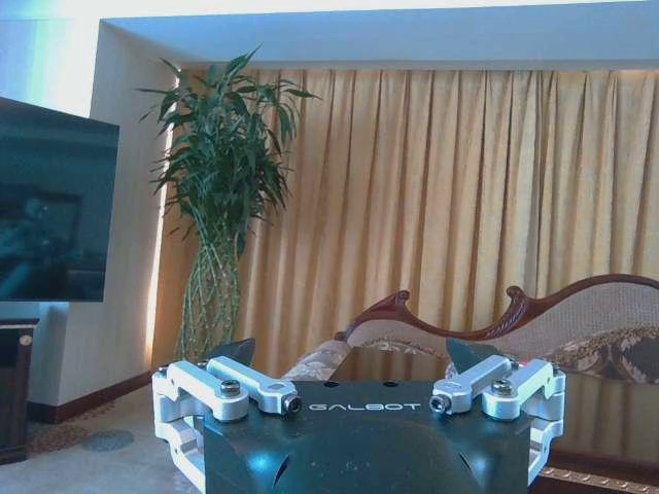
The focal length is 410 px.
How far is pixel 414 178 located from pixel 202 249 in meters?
1.42

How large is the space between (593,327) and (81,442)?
2.58 metres

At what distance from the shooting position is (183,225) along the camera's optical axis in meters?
2.90

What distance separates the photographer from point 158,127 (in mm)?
2820

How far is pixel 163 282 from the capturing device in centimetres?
294.2

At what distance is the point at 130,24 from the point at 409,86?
174.3 cm

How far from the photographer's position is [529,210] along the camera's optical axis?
251.1 centimetres

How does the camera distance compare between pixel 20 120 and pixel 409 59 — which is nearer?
pixel 20 120

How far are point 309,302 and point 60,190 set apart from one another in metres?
1.59

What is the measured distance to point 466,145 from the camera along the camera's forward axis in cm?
264.7

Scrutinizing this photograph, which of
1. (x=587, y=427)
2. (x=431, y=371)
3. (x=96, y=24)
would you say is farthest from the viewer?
(x=96, y=24)

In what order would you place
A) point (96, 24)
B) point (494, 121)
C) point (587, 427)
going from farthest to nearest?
point (494, 121) → point (96, 24) → point (587, 427)

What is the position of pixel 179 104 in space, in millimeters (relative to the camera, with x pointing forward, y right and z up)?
(2453, -924, 901)

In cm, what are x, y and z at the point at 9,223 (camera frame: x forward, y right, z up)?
(186.8, -149.8, 13.3)

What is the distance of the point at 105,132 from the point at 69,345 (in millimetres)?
1196

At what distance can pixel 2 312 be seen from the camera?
210.0 cm

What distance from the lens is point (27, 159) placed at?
6.255ft

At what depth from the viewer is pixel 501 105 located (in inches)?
102.07

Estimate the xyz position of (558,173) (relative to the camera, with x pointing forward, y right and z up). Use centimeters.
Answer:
(253.8, 143.0, 49.8)

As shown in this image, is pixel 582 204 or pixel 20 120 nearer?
pixel 20 120

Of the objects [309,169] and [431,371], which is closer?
[431,371]

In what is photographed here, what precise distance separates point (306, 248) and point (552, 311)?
1539mm

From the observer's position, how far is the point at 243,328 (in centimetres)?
281.3
